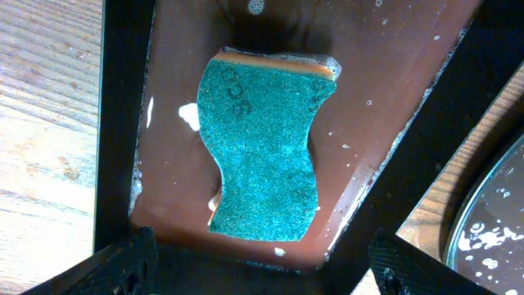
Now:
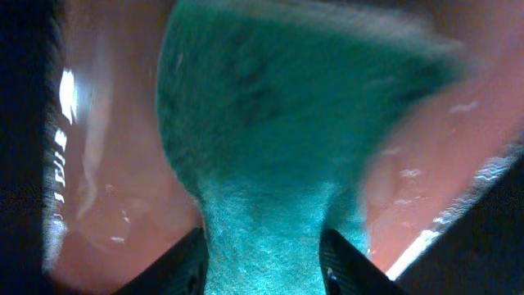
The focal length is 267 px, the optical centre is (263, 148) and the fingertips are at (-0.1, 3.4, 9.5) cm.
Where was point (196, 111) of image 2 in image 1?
[214, 113]
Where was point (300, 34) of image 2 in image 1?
[258, 75]
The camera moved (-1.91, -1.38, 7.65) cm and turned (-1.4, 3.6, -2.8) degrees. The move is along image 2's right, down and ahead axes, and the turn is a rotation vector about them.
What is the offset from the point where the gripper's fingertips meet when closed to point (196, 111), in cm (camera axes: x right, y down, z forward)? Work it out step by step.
Match in image 1: (214, 113)
Lens distortion: small
With the camera's turn undone = (214, 113) rotated by (1.4, -3.6, 2.8) degrees = (198, 103)
Disparity in y = 103 − 111 = -8 px, too small to triangulate
Estimated depth ≈ 8.7 cm
Right of the camera = (x − centre x) × depth / focal length = (196 − 263) × 8.7 / 267 = -2.2 cm
Down from the camera = (y − centre y) × depth / focal length = (111 − 148) × 8.7 / 267 = -1.2 cm
From the fingertips = (right, down, depth) − fingertips = (-2.2, -1.2, 8.7) − (-0.1, 3.4, 9.5) = (-2.1, -4.6, -0.8) cm
Between the fingers? no
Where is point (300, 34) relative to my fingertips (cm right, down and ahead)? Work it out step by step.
Match in image 1: (258, 75)
Lens distortion: small
With the camera's turn undone = (258, 75) rotated by (1.4, -3.6, 2.8) degrees = (245, 67)
Disparity in x = 245 − 300 = -55 px
Pixels from centre = 245 − 263 = -18 px
Depth = (focal length × move right − pixels from centre × move ahead) / disparity = (267 × (-1.91) − (-18) × 7.65) / (-55) = (-509.97 − (-137.7)) / (-55) = -372.27 / (-55) = 6.8 cm
Right of the camera = (x − centre x) × depth / focal length = (300 − 263) × 6.8 / 267 = 0.9 cm
Down from the camera = (y − centre y) × depth / focal length = (34 − 148) × 6.8 / 267 = -2.9 cm
From the fingertips = (right, down, depth) − fingertips = (0.9, -2.9, 6.8) − (-0.1, 3.4, 9.5) = (1.0, -6.3, -2.7) cm
Between the fingers? no
